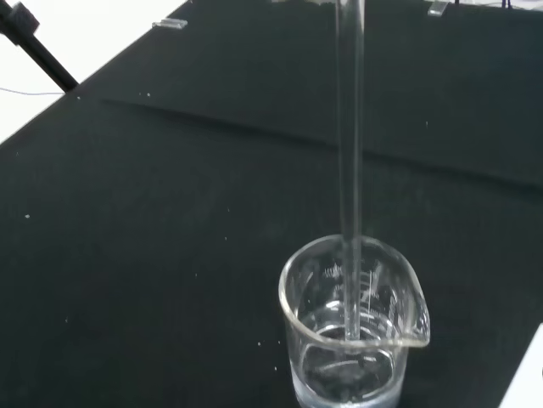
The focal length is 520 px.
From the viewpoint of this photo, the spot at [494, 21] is 625 millimeters away.
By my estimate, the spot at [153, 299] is 373 millimeters from the camera.
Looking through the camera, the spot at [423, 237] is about 392 millimeters away.
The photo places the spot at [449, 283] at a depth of 361 millimeters.
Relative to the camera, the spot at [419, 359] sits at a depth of 322 millimeters.
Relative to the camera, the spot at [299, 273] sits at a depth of 270 millimeters.
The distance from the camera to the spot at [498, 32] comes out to 605 millimeters.
